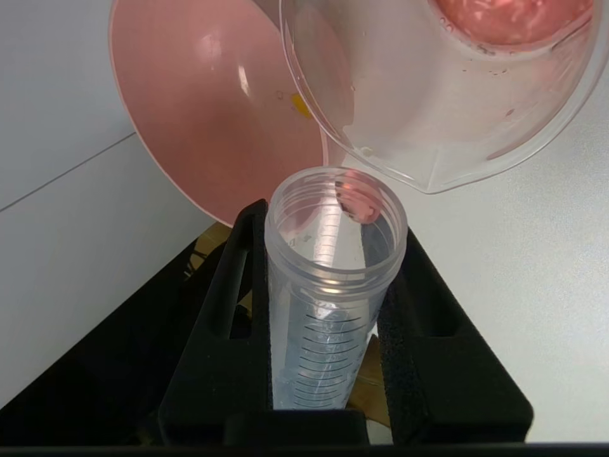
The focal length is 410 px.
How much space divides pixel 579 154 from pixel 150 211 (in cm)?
51.8

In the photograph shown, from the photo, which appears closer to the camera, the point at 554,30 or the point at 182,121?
the point at 554,30

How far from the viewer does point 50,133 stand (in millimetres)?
323

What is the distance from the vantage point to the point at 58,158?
350 mm

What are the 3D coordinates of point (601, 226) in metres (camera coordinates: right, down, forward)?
(0.151, -0.001, 0.214)

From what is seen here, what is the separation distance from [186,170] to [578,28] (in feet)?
0.734

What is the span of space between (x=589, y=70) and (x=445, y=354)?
0.069m

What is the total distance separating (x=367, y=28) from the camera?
8.79 inches

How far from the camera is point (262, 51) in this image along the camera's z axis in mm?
250

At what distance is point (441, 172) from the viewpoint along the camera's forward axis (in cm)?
13.0

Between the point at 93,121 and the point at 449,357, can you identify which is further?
the point at 93,121

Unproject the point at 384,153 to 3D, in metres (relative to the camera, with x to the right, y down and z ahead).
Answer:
(0.026, -0.025, 0.136)

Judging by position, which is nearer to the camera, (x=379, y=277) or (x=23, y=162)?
(x=379, y=277)

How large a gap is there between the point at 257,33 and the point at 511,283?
222mm

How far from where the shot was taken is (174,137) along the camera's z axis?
0.898 feet

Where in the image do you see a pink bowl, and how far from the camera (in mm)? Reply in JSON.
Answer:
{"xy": [212, 114], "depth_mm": 282}

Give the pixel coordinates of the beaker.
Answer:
[453, 127]

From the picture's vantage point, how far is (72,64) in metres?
0.294

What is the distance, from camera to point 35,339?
54.0 centimetres
